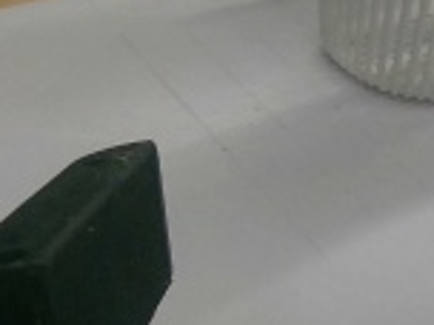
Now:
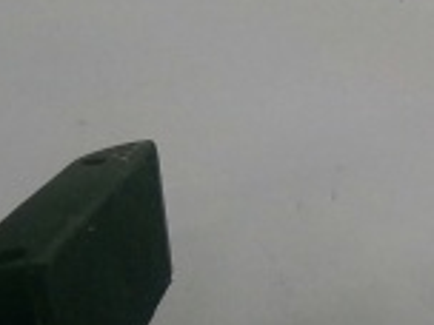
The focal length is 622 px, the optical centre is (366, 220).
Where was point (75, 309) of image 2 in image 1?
on the gripper
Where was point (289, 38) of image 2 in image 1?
out of view
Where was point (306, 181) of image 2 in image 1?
out of view
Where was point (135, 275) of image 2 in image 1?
on the gripper
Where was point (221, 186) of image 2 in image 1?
out of view
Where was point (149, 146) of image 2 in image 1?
on the gripper
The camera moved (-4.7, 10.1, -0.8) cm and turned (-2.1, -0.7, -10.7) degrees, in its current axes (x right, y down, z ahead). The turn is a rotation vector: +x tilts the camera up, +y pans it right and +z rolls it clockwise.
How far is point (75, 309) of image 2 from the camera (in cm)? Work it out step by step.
Match in image 1: it moves with the camera, so can't triangulate
Depth by eye ~ 7.2 cm
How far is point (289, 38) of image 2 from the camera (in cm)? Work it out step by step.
Match in image 1: out of view, so can't triangulate
Depth by eye ~ 19.1 cm
